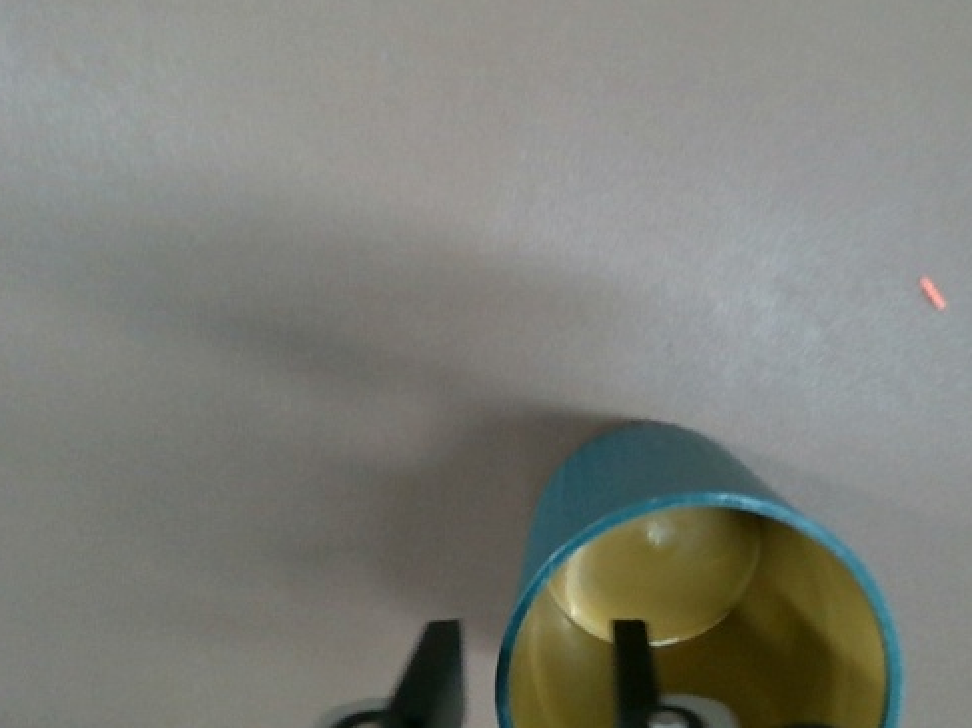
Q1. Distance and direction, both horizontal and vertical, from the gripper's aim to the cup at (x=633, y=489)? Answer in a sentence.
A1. The end effector points straight at the cup at (x=633, y=489) after shifting 2.1cm to the right and 3.7cm up.

